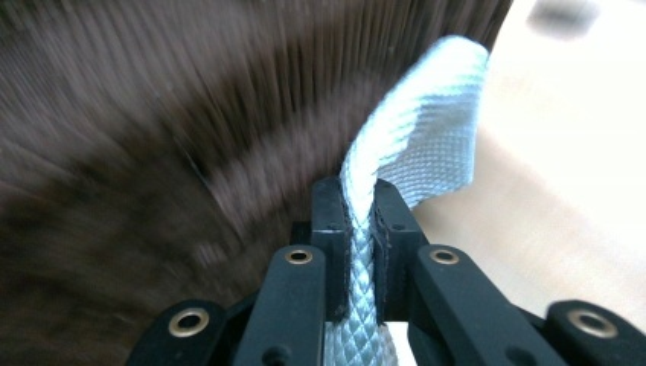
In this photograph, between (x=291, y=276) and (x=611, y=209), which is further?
(x=611, y=209)

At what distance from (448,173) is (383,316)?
92 millimetres

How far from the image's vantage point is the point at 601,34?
244 millimetres

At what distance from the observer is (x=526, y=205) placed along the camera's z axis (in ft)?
0.56

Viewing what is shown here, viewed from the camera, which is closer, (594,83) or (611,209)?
(611,209)

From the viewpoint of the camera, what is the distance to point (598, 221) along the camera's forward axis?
0.16 m

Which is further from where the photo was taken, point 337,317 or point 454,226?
point 454,226

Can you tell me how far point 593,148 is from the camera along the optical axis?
0.19 metres

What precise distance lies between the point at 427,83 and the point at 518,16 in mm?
235

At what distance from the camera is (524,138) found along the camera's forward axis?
19.4cm

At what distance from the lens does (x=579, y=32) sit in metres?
0.25

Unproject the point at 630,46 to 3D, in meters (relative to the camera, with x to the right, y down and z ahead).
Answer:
(0.218, -0.097, 0.234)

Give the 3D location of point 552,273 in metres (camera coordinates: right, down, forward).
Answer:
(0.105, 0.042, 0.150)

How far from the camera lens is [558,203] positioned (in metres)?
0.17

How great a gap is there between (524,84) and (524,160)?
2.63 inches

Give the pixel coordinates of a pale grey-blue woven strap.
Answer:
[425, 144]

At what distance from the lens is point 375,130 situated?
9.6 cm

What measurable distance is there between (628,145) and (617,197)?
0.04 metres
